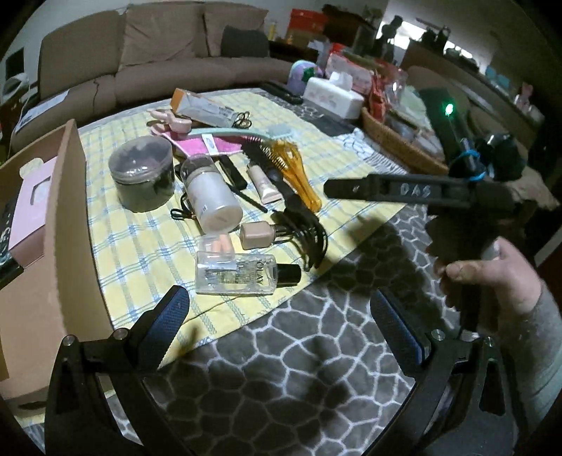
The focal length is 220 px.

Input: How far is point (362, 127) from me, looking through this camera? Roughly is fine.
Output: 54 cm.
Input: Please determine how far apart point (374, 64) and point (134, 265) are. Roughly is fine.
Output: 78 cm.
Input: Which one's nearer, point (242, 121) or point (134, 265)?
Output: Point (134, 265).
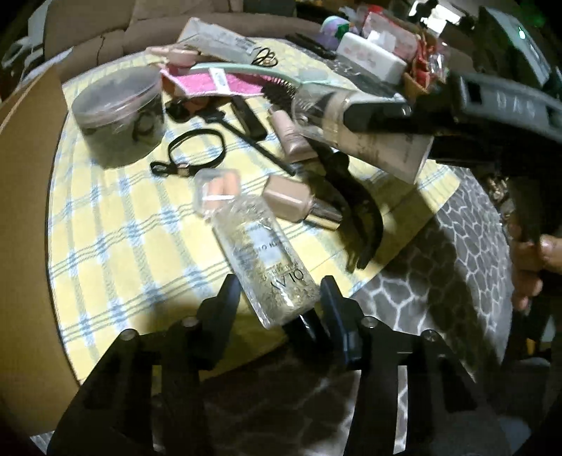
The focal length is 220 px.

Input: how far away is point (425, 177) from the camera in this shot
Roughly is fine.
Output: 24 cm.
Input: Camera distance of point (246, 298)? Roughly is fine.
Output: 12 cm.
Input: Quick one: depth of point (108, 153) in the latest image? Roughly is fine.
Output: 13 cm.
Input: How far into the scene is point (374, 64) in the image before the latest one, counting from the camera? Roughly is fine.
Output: 49 cm.
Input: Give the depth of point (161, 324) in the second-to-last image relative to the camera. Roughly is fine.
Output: 8 cm.
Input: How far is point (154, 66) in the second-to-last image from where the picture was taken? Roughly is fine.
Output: 78 cm.
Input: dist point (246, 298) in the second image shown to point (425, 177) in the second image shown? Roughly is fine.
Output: 27 cm.
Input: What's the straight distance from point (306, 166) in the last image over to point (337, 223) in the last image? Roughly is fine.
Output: 7 cm.
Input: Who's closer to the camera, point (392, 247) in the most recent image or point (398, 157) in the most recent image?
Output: Point (398, 157) in the most recent image.
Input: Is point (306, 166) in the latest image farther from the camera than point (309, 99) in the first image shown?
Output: No.
